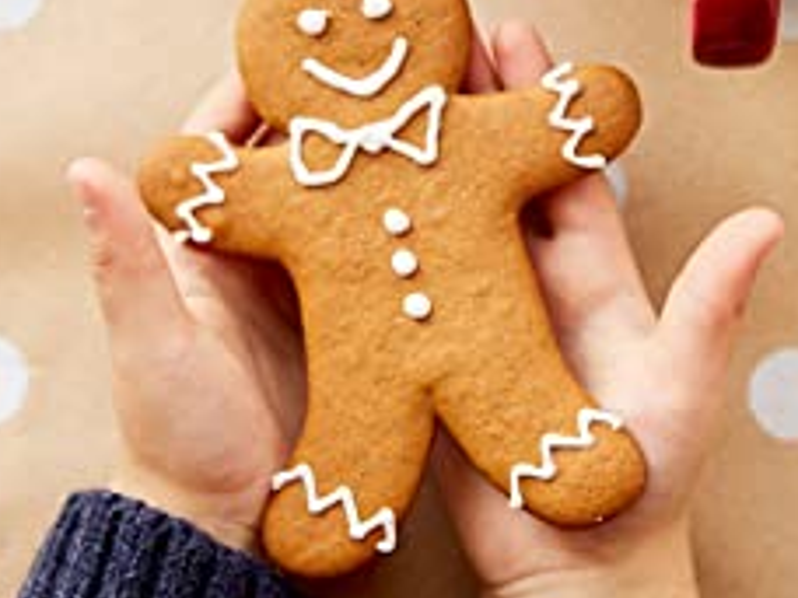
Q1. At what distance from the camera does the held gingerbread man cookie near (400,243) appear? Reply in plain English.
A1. About 71.4 centimetres from the camera.

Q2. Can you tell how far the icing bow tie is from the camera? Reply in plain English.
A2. I'd estimate 71.5 centimetres.

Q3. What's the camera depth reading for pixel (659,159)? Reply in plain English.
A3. It's 76.9 centimetres away.

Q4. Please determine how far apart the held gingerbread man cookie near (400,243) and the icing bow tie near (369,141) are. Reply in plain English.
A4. Somewhere around 2.1 centimetres.

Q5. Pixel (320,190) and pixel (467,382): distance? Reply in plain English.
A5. 4.8 centimetres

